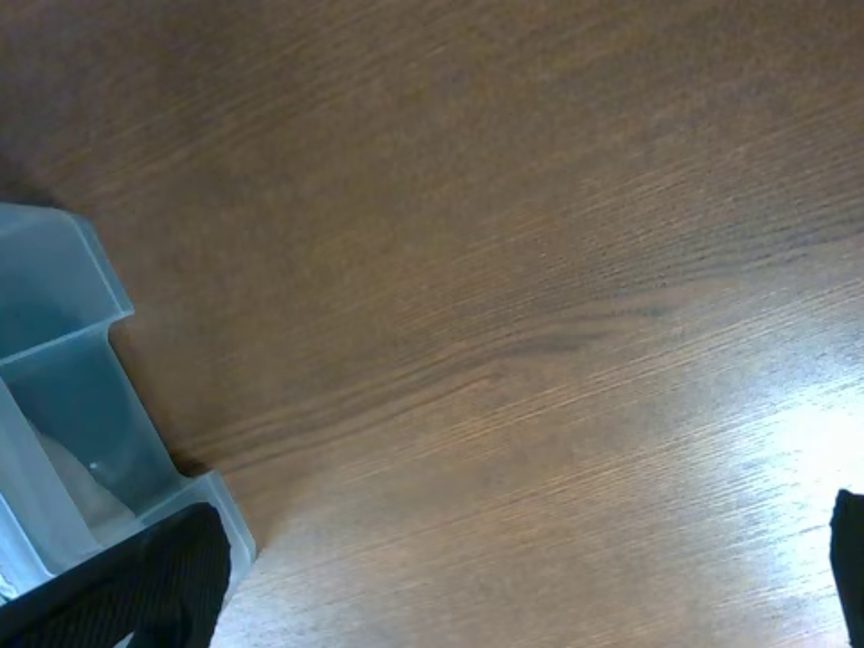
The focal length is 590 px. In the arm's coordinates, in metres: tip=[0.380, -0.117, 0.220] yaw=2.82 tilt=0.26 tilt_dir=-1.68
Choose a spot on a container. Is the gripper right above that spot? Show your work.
Container: at (54, 468)
Spot straight below the gripper: (529, 313)
Offset right in the picture ≈ -0.195 m
Offset up in the picture ≈ -0.053 m
Picture right, in the arm's axes = (cos(yaw), sin(yaw)) = (cos(2.82), sin(2.82)) = (-0.949, 0.316)
Picture up, in the arm's axes = (-sin(yaw), cos(yaw)) = (-0.316, -0.949)
Move = offset right · picture right + offset up · picture up = -0.195 · (-0.949, 0.316) + (-0.053) · (-0.316, -0.949) = (0.202, -0.011) m
Target = tip + move = (0.380, -0.117) + (0.202, -0.011) = (0.582, -0.128) m
Length of the move = √(0.202² + (-0.011)²) = 0.202 m
Lined up (within 0.02 m)? 0.202 ≥ 0.02, so no
